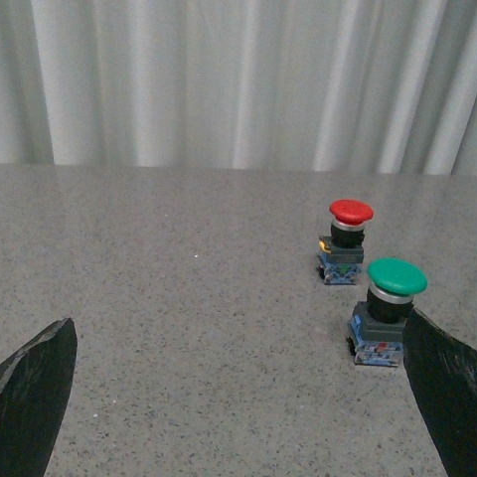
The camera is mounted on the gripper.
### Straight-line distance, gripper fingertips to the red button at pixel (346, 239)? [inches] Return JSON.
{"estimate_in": 11.0}

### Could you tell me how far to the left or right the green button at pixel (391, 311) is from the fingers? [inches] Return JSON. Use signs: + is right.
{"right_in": 4.7}

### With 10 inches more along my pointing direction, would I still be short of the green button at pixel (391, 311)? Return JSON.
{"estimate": false}

